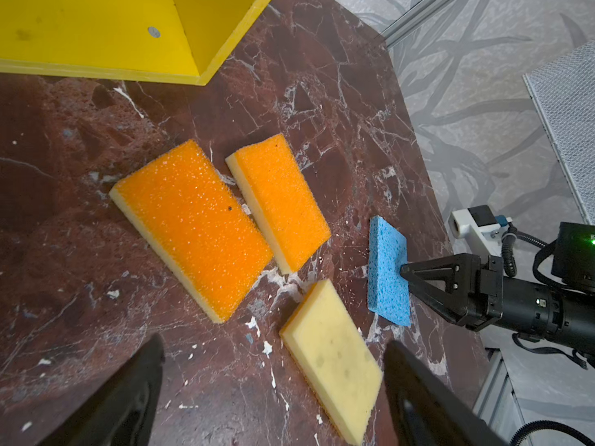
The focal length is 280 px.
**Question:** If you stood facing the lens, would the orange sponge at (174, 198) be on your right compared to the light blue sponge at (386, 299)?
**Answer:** Yes

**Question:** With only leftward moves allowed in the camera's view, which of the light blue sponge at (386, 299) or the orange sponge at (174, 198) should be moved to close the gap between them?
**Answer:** The light blue sponge

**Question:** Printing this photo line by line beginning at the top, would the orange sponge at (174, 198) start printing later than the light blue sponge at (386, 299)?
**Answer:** No

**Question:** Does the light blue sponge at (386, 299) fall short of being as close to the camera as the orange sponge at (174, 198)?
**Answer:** Yes

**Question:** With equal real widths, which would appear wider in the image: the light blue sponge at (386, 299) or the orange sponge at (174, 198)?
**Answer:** The orange sponge

